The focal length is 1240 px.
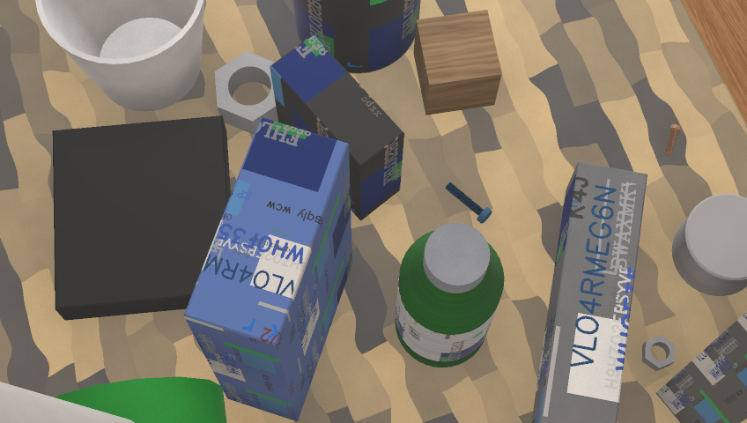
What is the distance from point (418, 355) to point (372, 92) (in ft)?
0.534

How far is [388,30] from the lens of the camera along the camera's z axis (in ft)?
2.249

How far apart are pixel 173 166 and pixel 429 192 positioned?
0.145 metres

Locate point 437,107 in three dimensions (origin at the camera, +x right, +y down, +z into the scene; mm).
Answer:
(37, -60, 714)

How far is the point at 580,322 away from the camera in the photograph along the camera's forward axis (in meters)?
0.636

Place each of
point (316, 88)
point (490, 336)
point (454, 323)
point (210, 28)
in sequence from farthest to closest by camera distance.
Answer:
point (210, 28) → point (490, 336) → point (316, 88) → point (454, 323)

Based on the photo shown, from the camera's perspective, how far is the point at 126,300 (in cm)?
65.8

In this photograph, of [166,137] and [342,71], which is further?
[166,137]

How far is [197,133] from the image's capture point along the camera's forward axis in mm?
691

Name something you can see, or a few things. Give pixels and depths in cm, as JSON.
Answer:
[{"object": "cup", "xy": [131, 38], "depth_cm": 73.3}, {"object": "bottle", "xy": [447, 295], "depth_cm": 57.6}]

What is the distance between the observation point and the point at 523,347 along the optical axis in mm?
676

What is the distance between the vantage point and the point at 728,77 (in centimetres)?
168.3

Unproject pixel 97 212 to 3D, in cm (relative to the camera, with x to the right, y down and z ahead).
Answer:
(-15.0, 0.1, 67.4)

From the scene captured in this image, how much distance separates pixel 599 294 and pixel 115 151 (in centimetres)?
27.5

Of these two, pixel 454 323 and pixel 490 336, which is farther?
pixel 490 336

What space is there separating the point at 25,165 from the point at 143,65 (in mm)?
115

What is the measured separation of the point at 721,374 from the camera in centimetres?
57.2

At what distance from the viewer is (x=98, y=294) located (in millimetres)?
659
